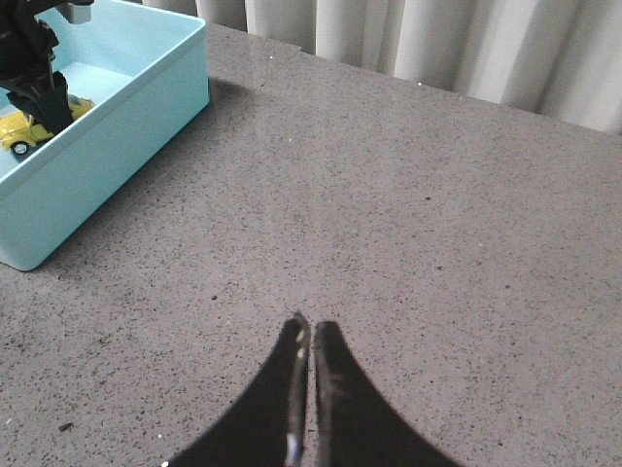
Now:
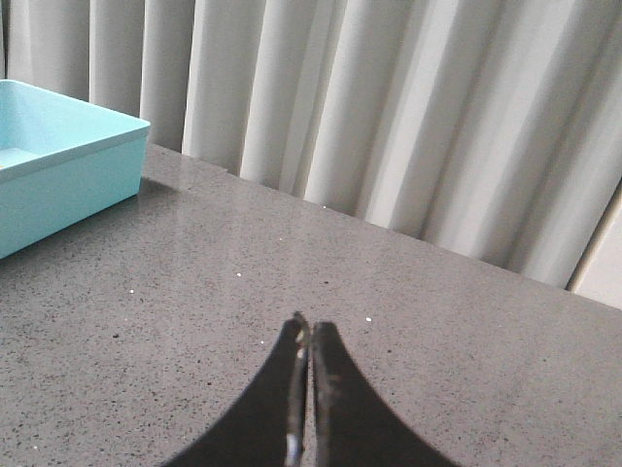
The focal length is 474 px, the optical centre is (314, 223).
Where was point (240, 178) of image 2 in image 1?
[317, 57]
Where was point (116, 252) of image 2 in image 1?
[198, 189]
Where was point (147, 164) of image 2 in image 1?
[213, 58]
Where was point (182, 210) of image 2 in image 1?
[258, 119]
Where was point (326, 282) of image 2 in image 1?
[427, 198]
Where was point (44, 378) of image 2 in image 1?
[154, 356]
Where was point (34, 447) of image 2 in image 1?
[158, 435]
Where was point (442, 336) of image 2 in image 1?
[572, 257]
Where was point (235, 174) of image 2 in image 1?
[311, 52]
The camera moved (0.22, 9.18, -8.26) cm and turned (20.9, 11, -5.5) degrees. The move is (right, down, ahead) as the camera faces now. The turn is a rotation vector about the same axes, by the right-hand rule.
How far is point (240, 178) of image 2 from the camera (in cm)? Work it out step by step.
Same point in image 1: (317, 57)
Lens distortion: small
Without the rotation = (317, 57) rotated by (-20.9, -11, 5.5) degrees = (234, 232)
Shift in y = 232 - 178 = 54 px
Pixels from centre = 232 - 223 = 9 px
Depth = (focal length * move down - pixels from centre * move ahead) / shift = (474 * 9.18 - 9 * (-8.26)) / 54 = (4351.32 - (-74.34)) / 54 = 4425.66 / 54 = 82.0 cm
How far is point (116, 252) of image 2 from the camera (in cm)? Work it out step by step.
Same point in image 1: (198, 189)
Lens distortion: small
Without the rotation = (198, 189) rotated by (-20.9, -11, 5.5) degrees = (83, 353)
Shift in y = 353 - 252 = 101 px
Pixels from centre = 353 - 223 = 130 px
Depth = (focal length * move down - pixels from centre * move ahead) / shift = (474 * 9.18 - 130 * (-8.26)) / 101 = (4351.32 - (-1073.8)) / 101 = 5425.12 / 101 = 53.7 cm
